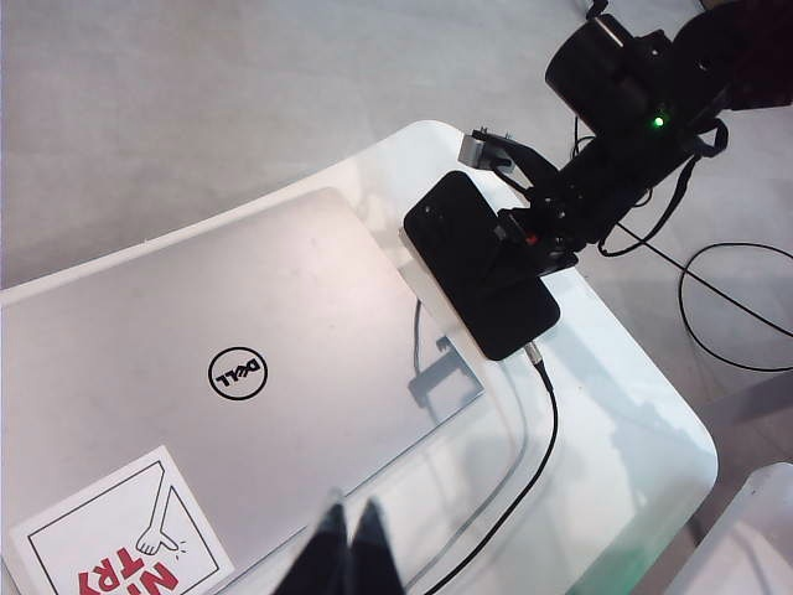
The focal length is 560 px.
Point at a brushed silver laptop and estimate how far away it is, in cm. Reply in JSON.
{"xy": [249, 372], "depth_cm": 40.5}
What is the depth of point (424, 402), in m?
0.442
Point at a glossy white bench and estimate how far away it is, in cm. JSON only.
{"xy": [620, 459], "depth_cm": 50.1}
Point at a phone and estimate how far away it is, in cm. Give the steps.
Pixel: (477, 263)
Edge pixels: (431, 189), (528, 341)
Size in the image = sqrt((528 - 431)**2 + (341 - 189)**2) = 180 px
Actual size ~ 16.4 cm
Depth = focal length * actual size / size in the image = 560 * 16.4 / 180 = 51.0 cm
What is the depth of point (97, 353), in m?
0.376
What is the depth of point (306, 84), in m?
1.552
